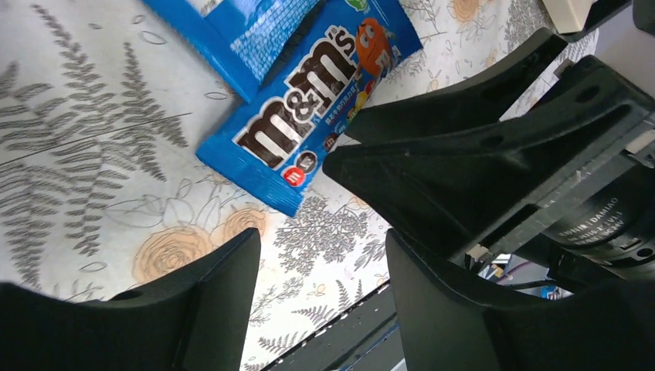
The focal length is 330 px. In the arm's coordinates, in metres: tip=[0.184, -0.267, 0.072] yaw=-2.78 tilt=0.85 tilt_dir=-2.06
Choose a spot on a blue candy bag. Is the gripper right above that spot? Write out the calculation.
Blue candy bag: at (266, 150)
Going straight down, the gripper lands at: (270, 201)
Gap right in the picture ≈ -0.001 m
Gap up in the picture ≈ 0.029 m
Picture right, in the arm's axes = (cos(yaw), sin(yaw)) = (cos(-2.78), sin(-2.78)) = (-0.935, -0.354)
Picture up, in the arm's axes = (-sin(yaw), cos(yaw)) = (0.354, -0.935)
Move = gap right * picture right + gap up * picture up = -0.001 * (-0.935, -0.354) + 0.029 * (0.354, -0.935) = (0.011, -0.027) m
New position = tip + move = (0.184, -0.267) + (0.011, -0.027) = (0.195, -0.294) m
Length of the move = sqrt(0.011^2 + (-0.027)^2) = 0.029 m
Lined up (within 0.02 m)? 0.029 >= 0.02, so no
